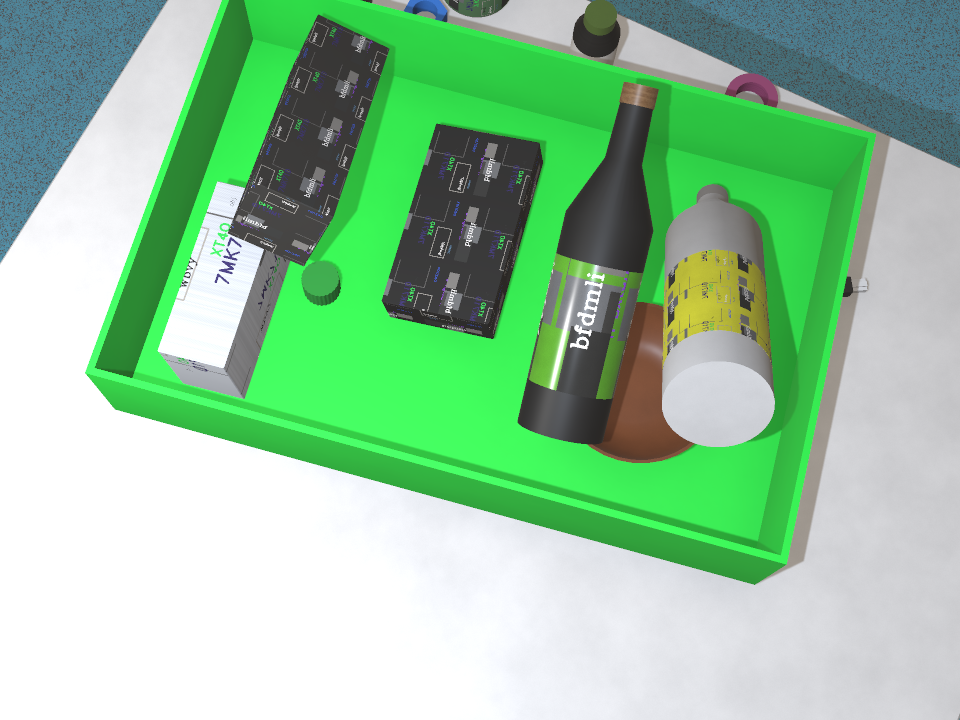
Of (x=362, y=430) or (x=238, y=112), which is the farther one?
(x=238, y=112)

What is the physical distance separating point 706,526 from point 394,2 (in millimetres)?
603

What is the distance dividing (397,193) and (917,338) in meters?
0.51

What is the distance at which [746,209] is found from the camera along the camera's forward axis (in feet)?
4.56

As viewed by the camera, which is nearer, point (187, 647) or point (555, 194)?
point (187, 647)

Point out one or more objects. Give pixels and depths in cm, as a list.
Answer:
- bottle (593, 287): 118.9 cm

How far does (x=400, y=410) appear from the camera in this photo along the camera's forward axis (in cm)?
132.0

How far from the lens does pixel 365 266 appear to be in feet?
4.46

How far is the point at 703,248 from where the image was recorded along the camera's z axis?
123.5 cm

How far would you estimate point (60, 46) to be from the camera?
238.5 cm

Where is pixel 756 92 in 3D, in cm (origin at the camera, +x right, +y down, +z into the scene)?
(27.4, -26.5, 142.6)

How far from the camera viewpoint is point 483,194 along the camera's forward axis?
133.0cm

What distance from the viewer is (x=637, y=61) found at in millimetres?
1435

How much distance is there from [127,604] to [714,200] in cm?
63.5

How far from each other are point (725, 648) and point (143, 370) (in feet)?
1.91

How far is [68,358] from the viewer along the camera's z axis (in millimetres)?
1327

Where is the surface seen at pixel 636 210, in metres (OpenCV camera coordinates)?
(0.129, -0.123, 1.190)
